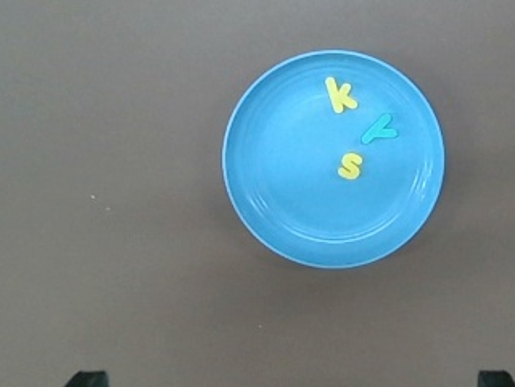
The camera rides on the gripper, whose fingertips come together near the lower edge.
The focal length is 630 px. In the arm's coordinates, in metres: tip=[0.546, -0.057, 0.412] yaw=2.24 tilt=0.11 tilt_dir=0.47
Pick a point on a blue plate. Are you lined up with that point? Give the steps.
Blue plate: pixel (335, 142)
Going straight down, the gripper lands at: (332, 130)
Gap right in the picture ≈ 0.003 m
Gap up in the picture ≈ -0.011 m
Picture right, in the arm's axes = (cos(yaw), sin(yaw)) = (cos(2.24), sin(2.24)) = (-0.620, 0.784)
Picture up, in the arm's axes = (-sin(yaw), cos(yaw)) = (-0.784, -0.620)
Move = gap right × picture right + gap up × picture up = 0.003 × (-0.620, 0.784) + (-0.011) × (-0.784, -0.620) = (0.007, 0.009) m
Goal = tip + move = (0.546, -0.057) + (0.007, 0.009) = (0.553, -0.048) m
Distance to move = √(0.007² + 0.009²) = 0.011 m
Lined up (within 0.02 m)? 0.011 < 0.02, so yes
